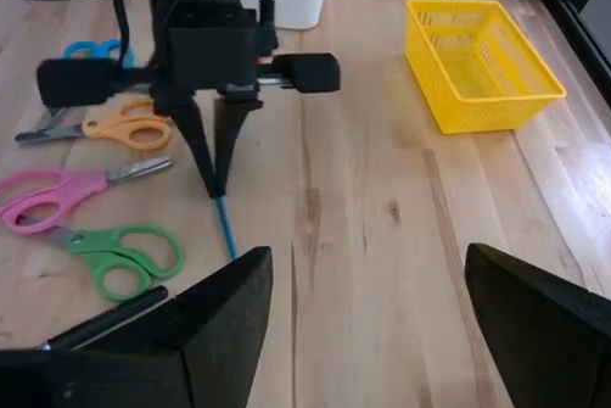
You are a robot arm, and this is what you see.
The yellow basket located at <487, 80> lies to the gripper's right.
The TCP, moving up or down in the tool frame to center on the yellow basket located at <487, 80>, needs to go 2.4 centimetres up.
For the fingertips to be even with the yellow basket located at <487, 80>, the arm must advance 35.8 centimetres.
